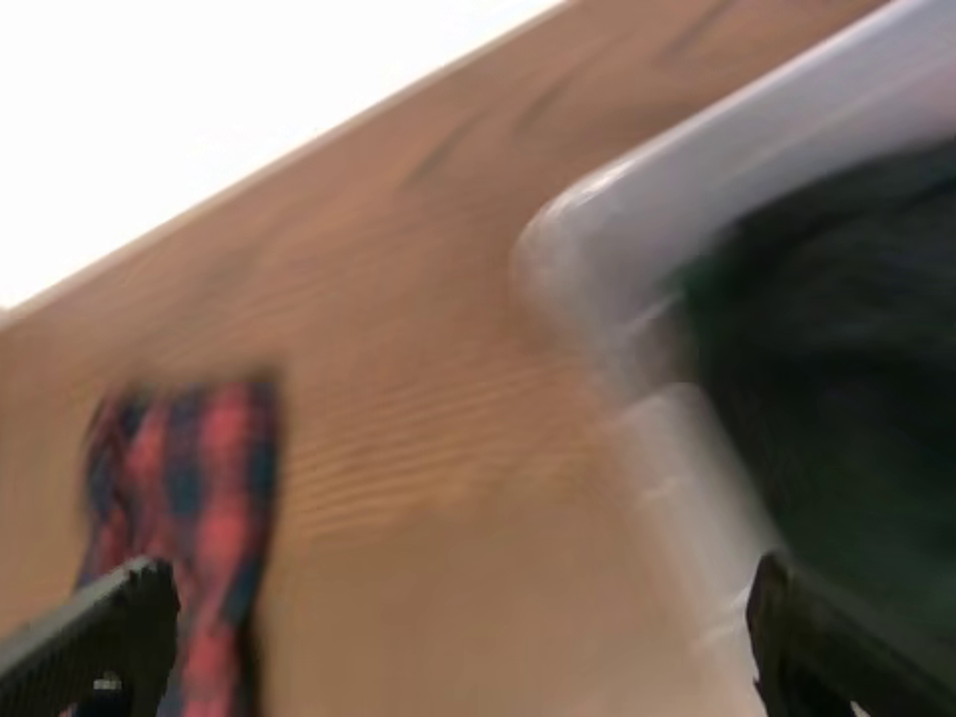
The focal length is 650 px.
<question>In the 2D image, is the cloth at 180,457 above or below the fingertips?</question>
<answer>Above.</answer>
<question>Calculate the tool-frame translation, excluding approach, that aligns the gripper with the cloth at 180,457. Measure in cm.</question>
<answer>19.4 centimetres left, 19.5 centimetres down.</answer>
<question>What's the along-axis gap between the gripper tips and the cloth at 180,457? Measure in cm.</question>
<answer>About 31.6 centimetres.</answer>
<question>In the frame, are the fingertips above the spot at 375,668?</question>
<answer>Yes.</answer>
